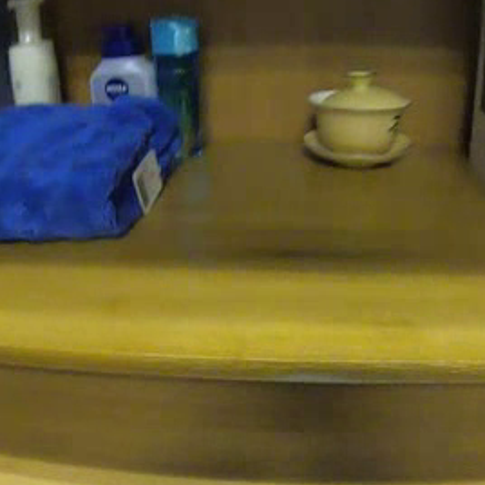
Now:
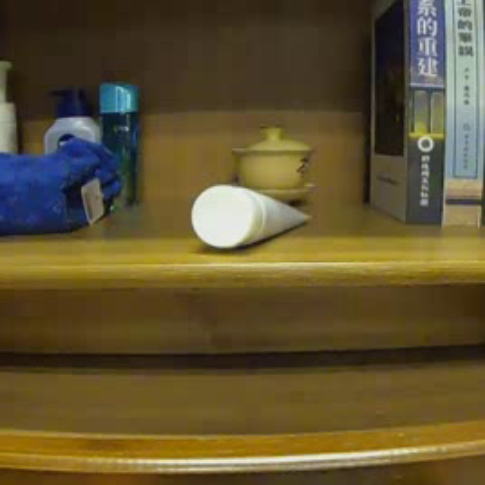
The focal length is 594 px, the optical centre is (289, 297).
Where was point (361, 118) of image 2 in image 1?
[465, 60]
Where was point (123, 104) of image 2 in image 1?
[179, 43]
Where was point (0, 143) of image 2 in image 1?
[39, 91]
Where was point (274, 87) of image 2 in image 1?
[362, 19]
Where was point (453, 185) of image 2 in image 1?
out of view
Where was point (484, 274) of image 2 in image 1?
out of view
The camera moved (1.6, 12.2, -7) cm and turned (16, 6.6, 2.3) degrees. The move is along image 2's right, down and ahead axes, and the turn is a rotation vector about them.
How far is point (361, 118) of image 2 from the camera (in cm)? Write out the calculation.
Same point in image 1: (465, 60)
Lens distortion: too large to triangulate
Depth by eye ≈ 64.9 cm
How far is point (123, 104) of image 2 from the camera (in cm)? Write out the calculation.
Same point in image 1: (179, 43)
Lens distortion: too large to triangulate
Depth by eye ≈ 56.8 cm
